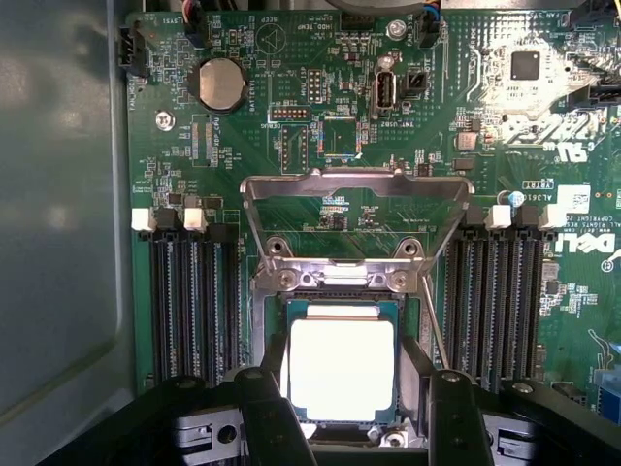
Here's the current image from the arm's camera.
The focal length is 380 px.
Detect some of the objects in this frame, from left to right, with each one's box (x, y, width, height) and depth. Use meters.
- black plastic connector: [118, 21, 31, 58], 0.148 m
- green motherboard: [127, 10, 494, 401], 0.152 m
- black memory slot: [149, 239, 17, 144], 0.158 m
- silver screw: [155, 111, 21, 21], 0.157 m
- black memory slot: [176, 239, 18, 136], 0.157 m
- black memory slot: [221, 243, 20, 129], 0.162 m
- silver screw: [278, 270, 18, 18], 0.155 m
- silver screw: [377, 55, 18, 15], 0.141 m
- silver screw: [386, 19, 22, 22], 0.150 m
- silver screw: [391, 271, 17, 18], 0.154 m
- black memory slot: [443, 240, 17, 127], 0.156 m
- black memory slot: [465, 240, 21, 137], 0.155 m
- black memory slot: [476, 239, 22, 151], 0.157 m
- black memory slot: [489, 240, 20, 152], 0.154 m
- black memory slot: [502, 240, 21, 139], 0.155 m
- black square chip: [511, 51, 29, 30], 0.150 m
- silver screw: [512, 383, 22, 11], 0.100 m
- black memory slot: [514, 239, 23, 140], 0.153 m
- black memory slot: [525, 240, 19, 137], 0.152 m

